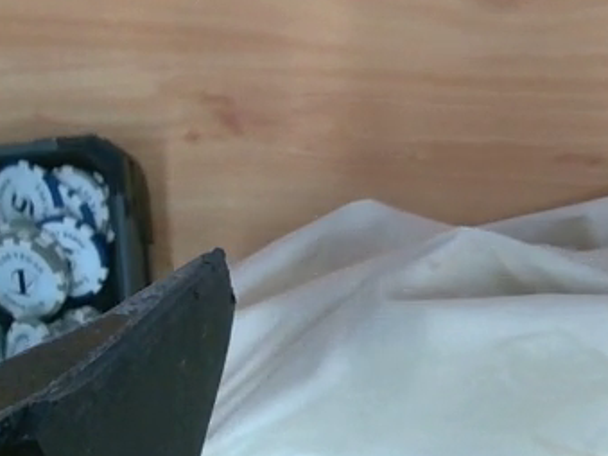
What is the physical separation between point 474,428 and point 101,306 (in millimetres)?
185

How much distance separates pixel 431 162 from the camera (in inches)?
15.38

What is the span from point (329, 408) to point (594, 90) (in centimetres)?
23.7

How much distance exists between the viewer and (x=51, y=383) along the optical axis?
0.09m

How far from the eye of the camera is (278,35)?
1.307 feet

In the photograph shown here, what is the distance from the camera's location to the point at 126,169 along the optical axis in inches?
14.21

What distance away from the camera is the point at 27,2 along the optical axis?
0.41 m

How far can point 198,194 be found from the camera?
15.70 inches

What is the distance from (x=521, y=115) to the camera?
0.39 metres

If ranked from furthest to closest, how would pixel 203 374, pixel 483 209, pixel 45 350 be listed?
pixel 483 209 > pixel 203 374 > pixel 45 350

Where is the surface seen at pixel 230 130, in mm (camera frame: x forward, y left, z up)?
(398, 35, 49)

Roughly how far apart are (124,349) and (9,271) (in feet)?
0.91

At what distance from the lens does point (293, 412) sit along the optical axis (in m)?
0.25

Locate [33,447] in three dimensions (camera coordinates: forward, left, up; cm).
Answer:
(8.1, 2.6, -2.1)

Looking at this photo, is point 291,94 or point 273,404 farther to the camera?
point 291,94

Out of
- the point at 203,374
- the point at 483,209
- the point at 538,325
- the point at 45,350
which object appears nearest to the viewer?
the point at 45,350

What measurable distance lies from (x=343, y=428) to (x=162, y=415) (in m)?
0.14

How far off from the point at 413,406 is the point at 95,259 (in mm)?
173

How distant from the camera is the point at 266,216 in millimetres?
396

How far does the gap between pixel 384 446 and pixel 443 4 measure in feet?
0.78

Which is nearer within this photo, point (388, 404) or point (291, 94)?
point (388, 404)

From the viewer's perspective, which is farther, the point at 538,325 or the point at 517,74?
the point at 517,74

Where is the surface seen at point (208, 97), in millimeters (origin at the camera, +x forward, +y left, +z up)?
(400, 46, 66)
